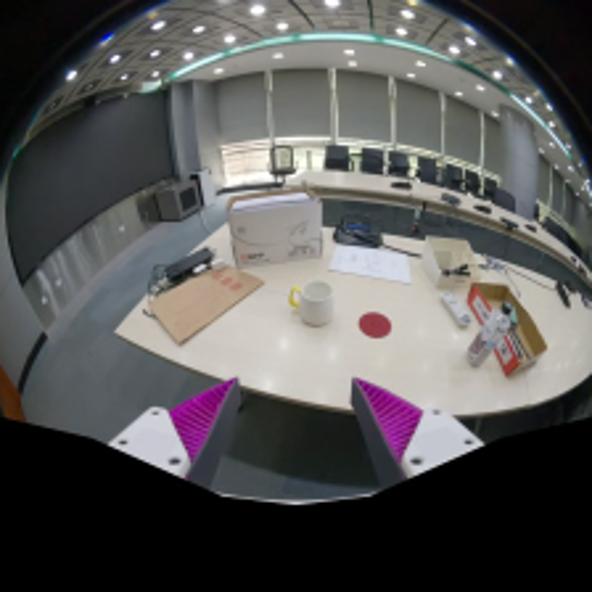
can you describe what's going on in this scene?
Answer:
it's a wide fisheye view of a meeting room, with a gripper reaching toward a pale table. on the table there's a white mug with a yellow handle, a red disc, a white box, a brown envelope, some papers and a few other bits. behind it is a long curved table with dark chairs, and a big dark screen is on the left.
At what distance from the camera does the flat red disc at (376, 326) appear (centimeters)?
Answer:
58.7 centimetres.
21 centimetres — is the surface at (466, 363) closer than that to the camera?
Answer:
No.
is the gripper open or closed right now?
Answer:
it's open
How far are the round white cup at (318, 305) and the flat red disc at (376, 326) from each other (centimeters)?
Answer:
17.4 centimetres.
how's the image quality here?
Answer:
well lit but a bit soft, with strong fisheye distortion
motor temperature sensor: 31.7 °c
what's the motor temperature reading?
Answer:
the motor temperature is 31.7 °c.
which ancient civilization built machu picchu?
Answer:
machu picchu was built by the inca.
